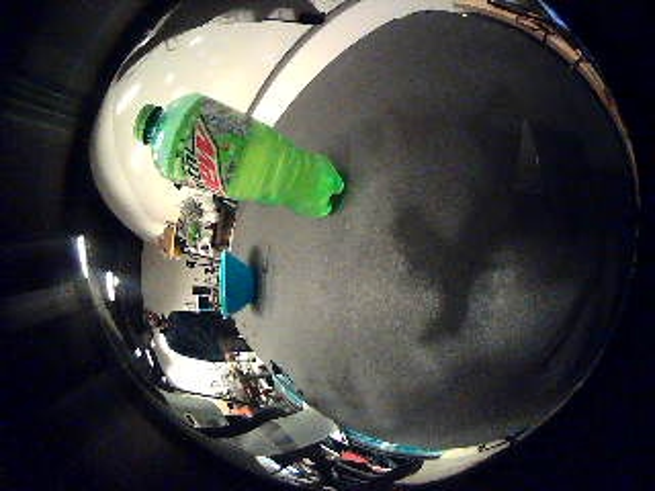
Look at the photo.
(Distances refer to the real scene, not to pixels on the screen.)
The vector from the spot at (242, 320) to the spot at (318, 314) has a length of 0.449 metres.
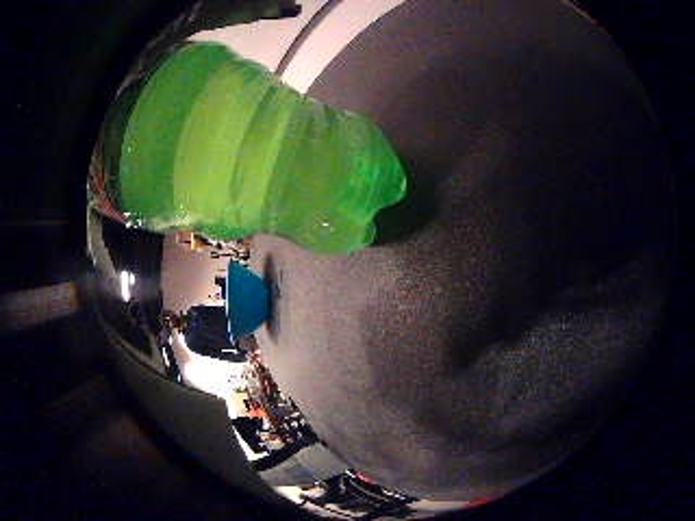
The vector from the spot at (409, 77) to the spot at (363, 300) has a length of 0.176 metres.
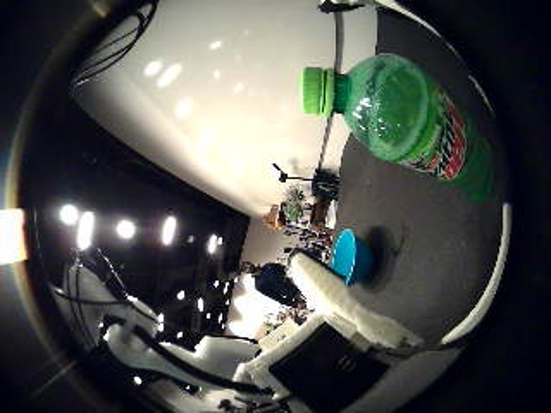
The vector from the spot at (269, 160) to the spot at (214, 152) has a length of 0.642 metres.
